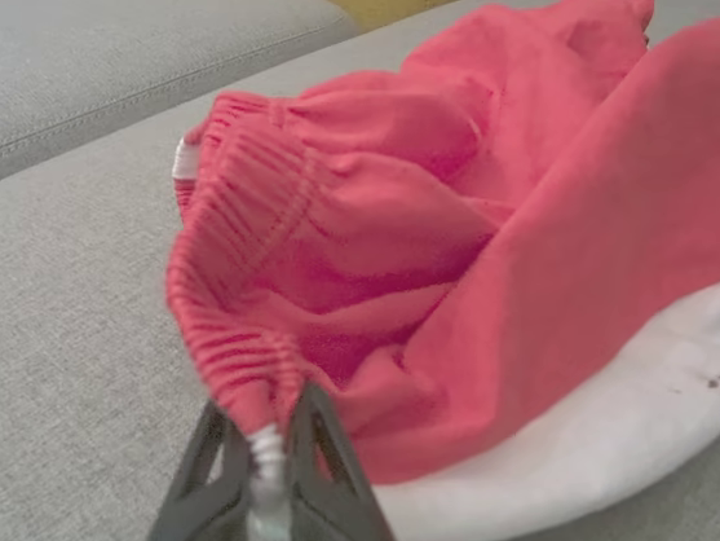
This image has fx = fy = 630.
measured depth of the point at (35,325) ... 19.5 cm
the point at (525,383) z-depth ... 14.7 cm
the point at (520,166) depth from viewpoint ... 20.0 cm
